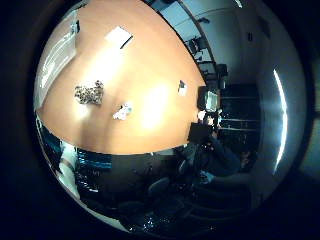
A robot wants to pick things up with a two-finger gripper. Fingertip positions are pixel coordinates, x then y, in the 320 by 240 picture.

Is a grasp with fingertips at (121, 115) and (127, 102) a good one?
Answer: No

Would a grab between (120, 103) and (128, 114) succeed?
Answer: Yes

